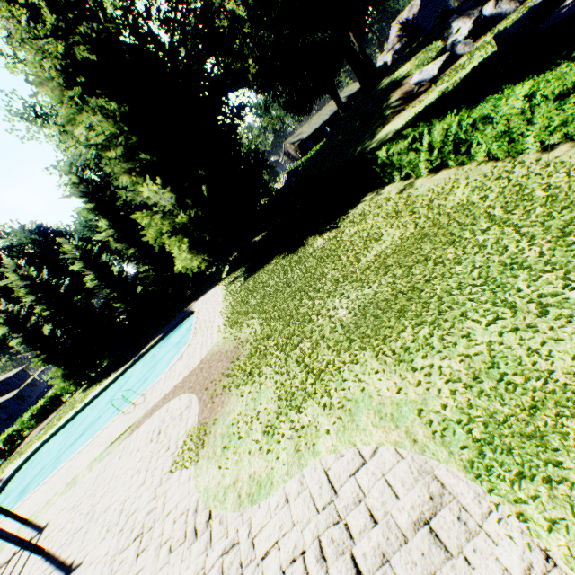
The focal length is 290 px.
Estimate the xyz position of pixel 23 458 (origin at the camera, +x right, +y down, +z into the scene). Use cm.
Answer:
(-2218, 1440, 2419)

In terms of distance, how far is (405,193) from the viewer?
39.7 ft

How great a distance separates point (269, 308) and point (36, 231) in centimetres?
5001

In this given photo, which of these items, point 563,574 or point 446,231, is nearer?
point 563,574

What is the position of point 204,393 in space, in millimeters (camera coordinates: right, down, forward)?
(-3026, 3877, 10469)

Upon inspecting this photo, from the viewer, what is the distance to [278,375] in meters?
8.20

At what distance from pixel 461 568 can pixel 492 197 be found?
8108mm

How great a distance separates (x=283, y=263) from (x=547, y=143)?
445 inches

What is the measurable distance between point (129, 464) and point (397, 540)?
33.0 feet

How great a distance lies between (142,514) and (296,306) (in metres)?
7.36

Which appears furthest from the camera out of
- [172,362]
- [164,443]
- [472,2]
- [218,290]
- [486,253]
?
[472,2]

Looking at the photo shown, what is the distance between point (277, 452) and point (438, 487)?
10.8 ft

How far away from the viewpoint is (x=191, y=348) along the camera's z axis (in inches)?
626

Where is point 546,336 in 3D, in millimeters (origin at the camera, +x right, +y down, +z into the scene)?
(3772, 713, 4184)

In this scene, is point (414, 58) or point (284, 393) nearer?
point (284, 393)

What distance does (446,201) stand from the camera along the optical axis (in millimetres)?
9320

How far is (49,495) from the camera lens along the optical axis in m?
13.2

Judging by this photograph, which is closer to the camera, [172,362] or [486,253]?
[486,253]

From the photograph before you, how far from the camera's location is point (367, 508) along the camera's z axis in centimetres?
408

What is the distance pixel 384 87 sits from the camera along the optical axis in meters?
30.7

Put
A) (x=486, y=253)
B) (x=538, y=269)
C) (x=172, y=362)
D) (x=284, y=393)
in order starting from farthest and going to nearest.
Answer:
(x=172, y=362) > (x=284, y=393) > (x=486, y=253) > (x=538, y=269)

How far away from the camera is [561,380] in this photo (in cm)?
372

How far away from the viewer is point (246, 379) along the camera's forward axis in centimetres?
911
